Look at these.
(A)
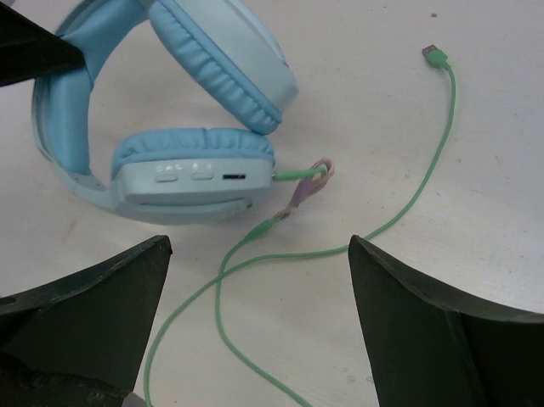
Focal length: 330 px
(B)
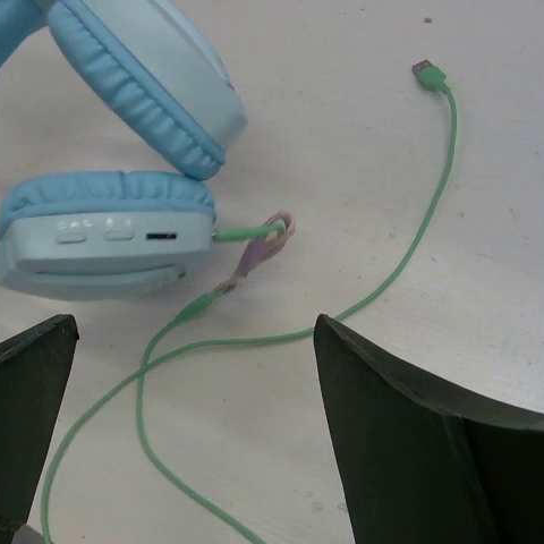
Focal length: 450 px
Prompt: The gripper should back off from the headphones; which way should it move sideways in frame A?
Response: right

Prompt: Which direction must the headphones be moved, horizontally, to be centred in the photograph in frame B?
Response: right

